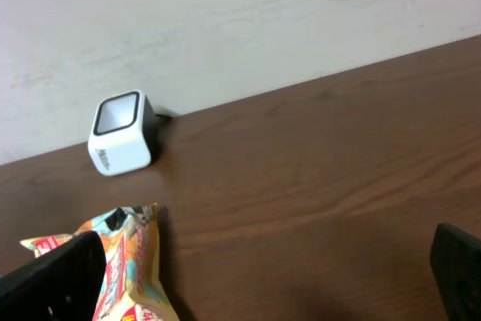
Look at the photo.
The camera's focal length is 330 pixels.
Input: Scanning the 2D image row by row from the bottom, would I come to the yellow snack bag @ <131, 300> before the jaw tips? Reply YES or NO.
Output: YES
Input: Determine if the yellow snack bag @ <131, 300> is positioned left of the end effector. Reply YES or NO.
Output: YES
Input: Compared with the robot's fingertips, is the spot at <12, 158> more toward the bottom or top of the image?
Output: top
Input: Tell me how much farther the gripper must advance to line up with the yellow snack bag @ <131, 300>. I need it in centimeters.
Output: 8.6
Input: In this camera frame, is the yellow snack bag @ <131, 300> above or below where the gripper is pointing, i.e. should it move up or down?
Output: down
